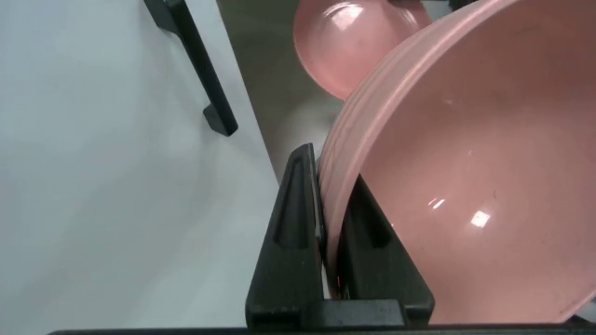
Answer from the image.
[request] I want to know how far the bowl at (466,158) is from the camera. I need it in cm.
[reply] 14.8 cm
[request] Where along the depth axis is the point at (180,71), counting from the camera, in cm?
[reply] 17.9 cm
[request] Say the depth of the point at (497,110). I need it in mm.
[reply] 137 mm
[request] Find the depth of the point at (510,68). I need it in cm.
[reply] 12.4 cm
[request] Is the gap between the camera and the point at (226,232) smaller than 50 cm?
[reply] Yes
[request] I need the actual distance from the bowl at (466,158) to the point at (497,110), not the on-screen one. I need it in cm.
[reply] 2.6 cm
